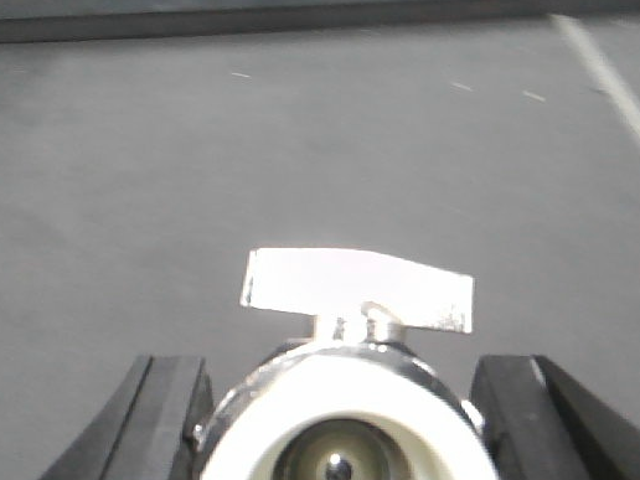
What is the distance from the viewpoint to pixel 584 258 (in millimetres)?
635

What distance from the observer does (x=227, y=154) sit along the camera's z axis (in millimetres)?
773

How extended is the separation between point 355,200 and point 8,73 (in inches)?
22.07

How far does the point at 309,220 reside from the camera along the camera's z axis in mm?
687

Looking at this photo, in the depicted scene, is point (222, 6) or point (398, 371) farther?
point (222, 6)

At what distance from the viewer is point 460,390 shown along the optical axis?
20.74 inches

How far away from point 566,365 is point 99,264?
1.531 feet

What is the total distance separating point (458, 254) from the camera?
642 mm

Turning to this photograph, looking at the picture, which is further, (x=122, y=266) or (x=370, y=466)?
(x=122, y=266)

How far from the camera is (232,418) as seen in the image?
90 mm

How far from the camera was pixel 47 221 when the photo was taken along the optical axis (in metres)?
0.69

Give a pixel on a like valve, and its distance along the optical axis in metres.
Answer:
(342, 452), 0.102 metres

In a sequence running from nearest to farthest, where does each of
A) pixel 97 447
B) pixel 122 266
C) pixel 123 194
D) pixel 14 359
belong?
pixel 97 447 < pixel 14 359 < pixel 122 266 < pixel 123 194

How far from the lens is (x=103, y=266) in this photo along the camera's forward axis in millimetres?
644

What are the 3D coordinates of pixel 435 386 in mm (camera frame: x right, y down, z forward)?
(18, 23, 95)

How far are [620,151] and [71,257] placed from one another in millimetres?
657

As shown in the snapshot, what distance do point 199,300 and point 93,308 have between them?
0.10m

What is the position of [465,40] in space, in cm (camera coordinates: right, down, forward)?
(23.3, -32.0, 97.3)
